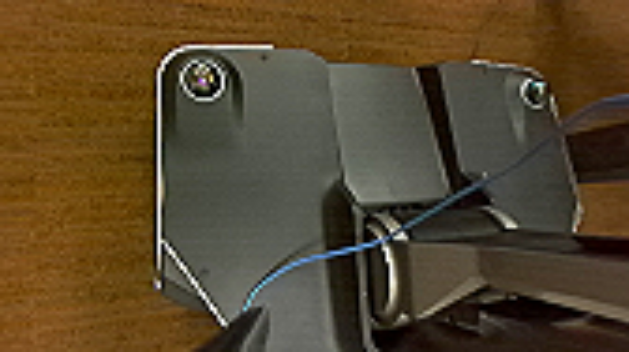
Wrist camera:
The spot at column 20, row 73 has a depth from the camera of 24.4 inches.
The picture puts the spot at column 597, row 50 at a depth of 41.2 inches.
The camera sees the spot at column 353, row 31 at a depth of 33.3 inches.
